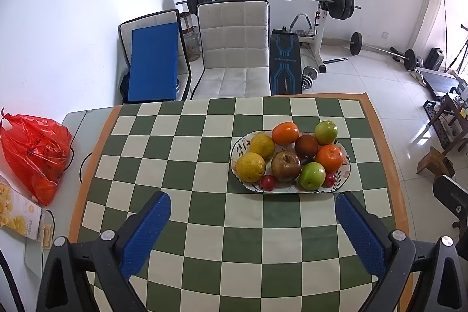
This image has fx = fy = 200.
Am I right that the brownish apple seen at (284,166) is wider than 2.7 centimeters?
Yep.
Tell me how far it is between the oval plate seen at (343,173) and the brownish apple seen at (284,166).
Approximately 14.7 centimeters.
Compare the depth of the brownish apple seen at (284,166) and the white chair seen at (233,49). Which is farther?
The white chair.
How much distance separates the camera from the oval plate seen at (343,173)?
Approximately 41.2 centimeters.
